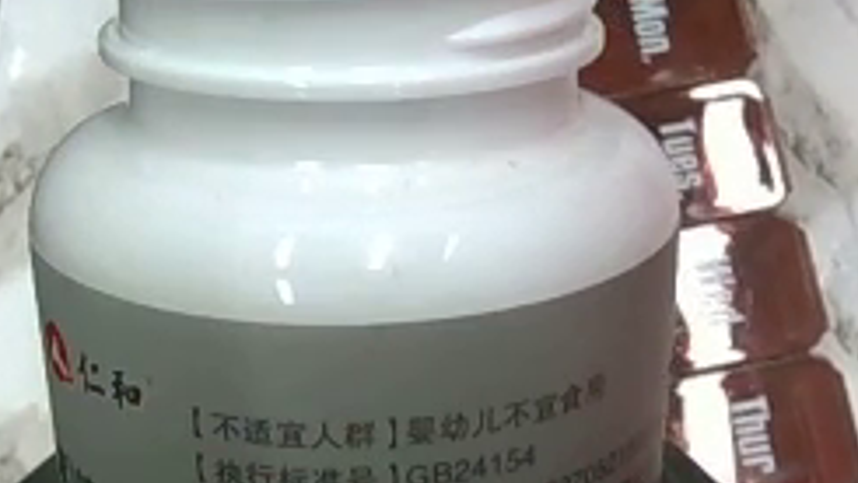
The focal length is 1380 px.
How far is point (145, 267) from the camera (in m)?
0.091
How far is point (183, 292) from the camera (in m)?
0.089
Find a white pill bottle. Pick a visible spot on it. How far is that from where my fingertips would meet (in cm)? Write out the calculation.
Where the fingertips would meet: at (376, 466), depth ≈ 14.9 cm
White pill bottle: at (358, 257), depth ≈ 8.8 cm
Ahead = object depth − fingertip depth = 8.8 − 14.9 = -6.1 cm
Right of the fingertips ≈ 0.1 cm
Down from the fingertips ≈ -2.1 cm
Distance = √(ahead² + right² + down²) = √((-6.1)² + 0.1² + (-2.1)²) = 6.5 cm
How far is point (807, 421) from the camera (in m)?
0.259
